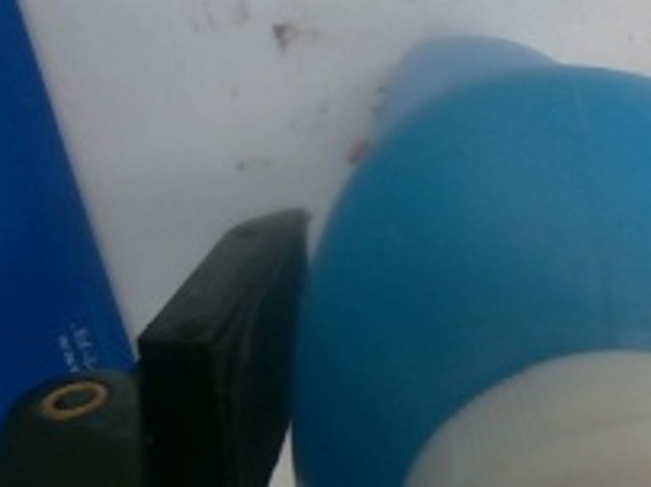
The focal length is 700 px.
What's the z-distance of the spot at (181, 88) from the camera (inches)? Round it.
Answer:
9
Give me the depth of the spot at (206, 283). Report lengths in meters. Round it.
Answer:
0.09
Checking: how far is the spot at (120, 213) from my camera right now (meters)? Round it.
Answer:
0.23
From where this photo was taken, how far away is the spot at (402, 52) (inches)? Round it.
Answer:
8
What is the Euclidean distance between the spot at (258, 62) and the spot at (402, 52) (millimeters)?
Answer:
44
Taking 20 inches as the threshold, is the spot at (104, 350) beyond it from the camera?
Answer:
No.
